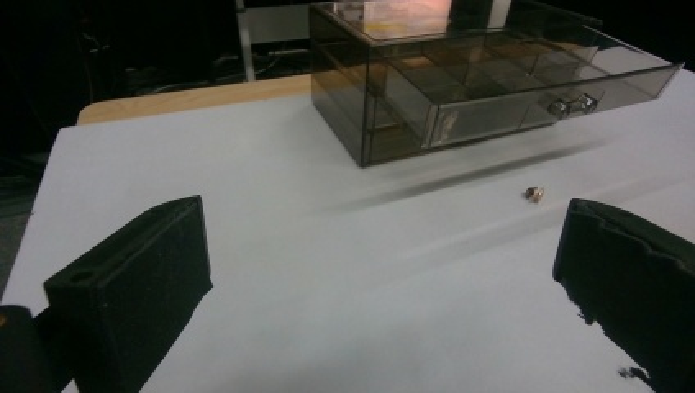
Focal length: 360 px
Comparing how far the point at (613, 321) and the point at (256, 269) are from the camera, the farther is the point at (256, 269).
The picture puts the point at (79, 149) at a depth of 317 mm.
Of the two, the point at (569, 372) and the point at (587, 141), the one nearest the camera is the point at (569, 372).
The depth of the point at (472, 79) is 287 mm.
The depth of the point at (413, 351) is 190 mm.
The segment joining the point at (587, 141) and the point at (613, 321) has a length of 355 mm.
